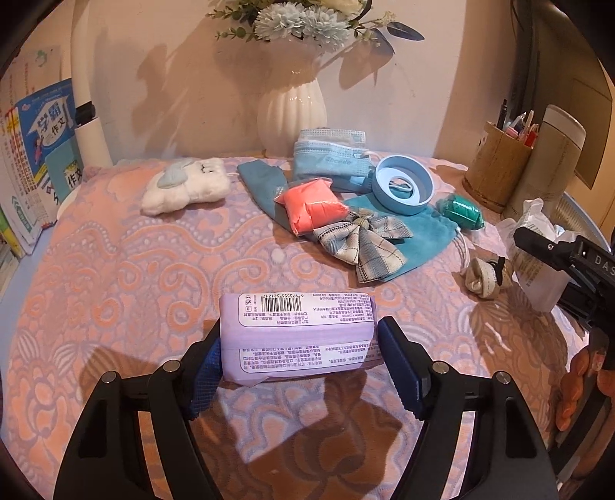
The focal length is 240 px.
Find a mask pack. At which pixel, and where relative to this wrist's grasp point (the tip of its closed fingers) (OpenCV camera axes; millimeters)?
[327, 160], offset (22, -127, 81)

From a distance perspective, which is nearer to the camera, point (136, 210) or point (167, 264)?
point (167, 264)

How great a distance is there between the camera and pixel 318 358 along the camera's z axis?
96 millimetres

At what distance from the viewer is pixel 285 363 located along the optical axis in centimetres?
9.3

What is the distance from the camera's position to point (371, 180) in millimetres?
227

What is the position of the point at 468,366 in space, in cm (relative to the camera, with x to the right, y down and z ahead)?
(11.0, 7.3, 11.7)

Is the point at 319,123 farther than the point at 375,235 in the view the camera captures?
Yes

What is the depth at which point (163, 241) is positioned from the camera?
175 millimetres

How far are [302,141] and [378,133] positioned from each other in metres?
0.223

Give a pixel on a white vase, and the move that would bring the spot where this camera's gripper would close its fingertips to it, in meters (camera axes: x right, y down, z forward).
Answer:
(292, 112), offset (-0.013, -0.205, 0.111)

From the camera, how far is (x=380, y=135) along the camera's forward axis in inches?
14.51

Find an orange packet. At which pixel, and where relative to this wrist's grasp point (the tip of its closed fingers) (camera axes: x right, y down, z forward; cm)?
[311,208], offset (0.6, -7.0, 4.0)

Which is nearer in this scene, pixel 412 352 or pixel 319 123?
pixel 412 352

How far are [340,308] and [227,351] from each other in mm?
55

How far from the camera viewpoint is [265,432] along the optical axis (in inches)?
3.65

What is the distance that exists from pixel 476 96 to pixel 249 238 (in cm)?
52.3

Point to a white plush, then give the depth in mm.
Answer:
(185, 185), 189 mm

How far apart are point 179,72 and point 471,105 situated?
0.537 metres

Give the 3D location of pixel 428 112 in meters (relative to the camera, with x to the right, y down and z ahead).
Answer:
(0.231, -0.270, 0.336)

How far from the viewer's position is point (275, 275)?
16.3 centimetres

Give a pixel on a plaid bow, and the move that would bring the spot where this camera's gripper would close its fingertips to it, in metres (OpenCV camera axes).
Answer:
(358, 240), offset (0.039, -0.046, 0.037)

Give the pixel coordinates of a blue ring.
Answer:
(402, 185)

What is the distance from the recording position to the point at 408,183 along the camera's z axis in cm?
24.0
